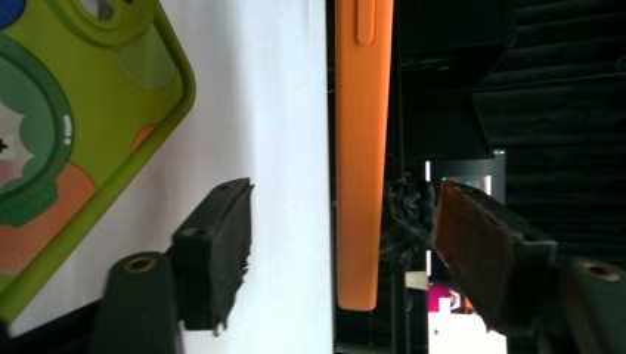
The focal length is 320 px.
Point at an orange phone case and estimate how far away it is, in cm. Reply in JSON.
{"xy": [363, 15], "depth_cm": 7.5}
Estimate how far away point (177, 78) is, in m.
0.131
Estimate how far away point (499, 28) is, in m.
1.259
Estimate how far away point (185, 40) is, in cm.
15.4
